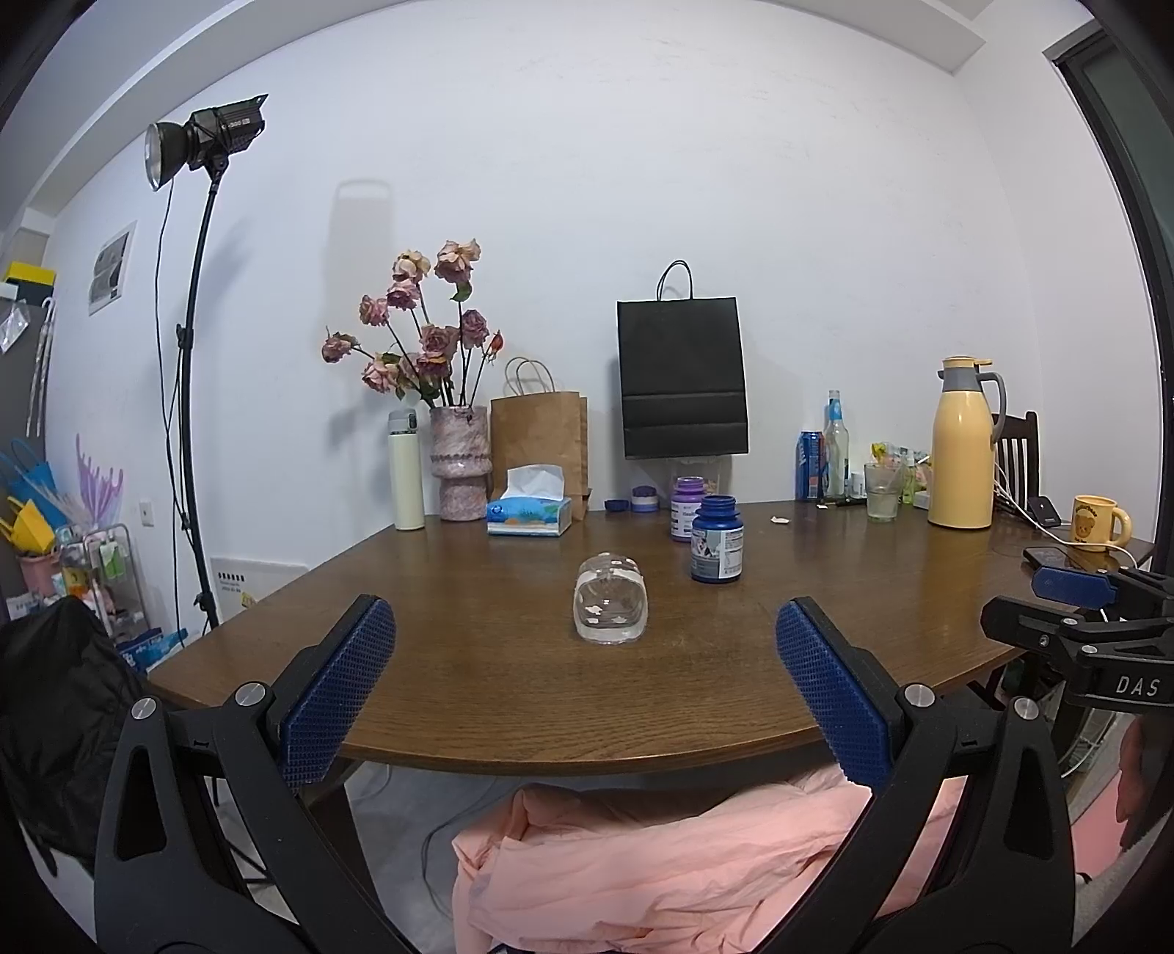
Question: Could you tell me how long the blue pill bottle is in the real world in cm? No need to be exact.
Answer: approximately 10 centimetres

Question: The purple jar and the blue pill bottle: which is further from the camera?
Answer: the purple jar

